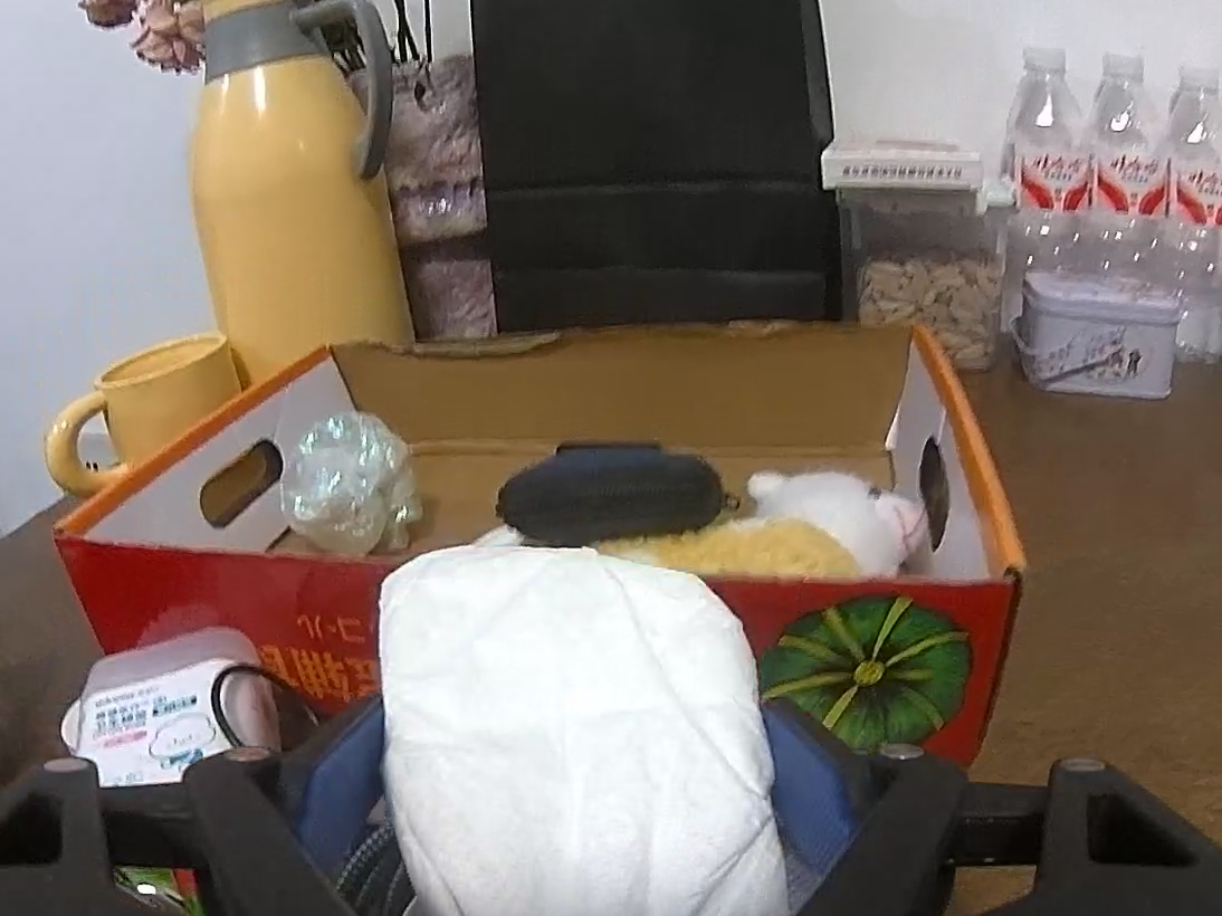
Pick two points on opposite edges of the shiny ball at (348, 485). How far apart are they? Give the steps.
Real size ~ 6.0 cm
Edges: (281, 502), (411, 470)
Apparent size = sqrt((411 - 281)**2 + (502 - 470)**2) = 134 px
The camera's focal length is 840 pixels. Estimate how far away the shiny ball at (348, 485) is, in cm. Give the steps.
Depth = focal length * real size / apparent size = 840 * 6.0 / 134 = 37.6 cm
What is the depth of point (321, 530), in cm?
35.2
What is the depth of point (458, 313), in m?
0.661
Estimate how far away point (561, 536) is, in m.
0.264
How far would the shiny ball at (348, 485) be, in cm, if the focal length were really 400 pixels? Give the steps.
Depth = focal length * real size / apparent size = 400 * 6.0 / 134 = 17.9 cm
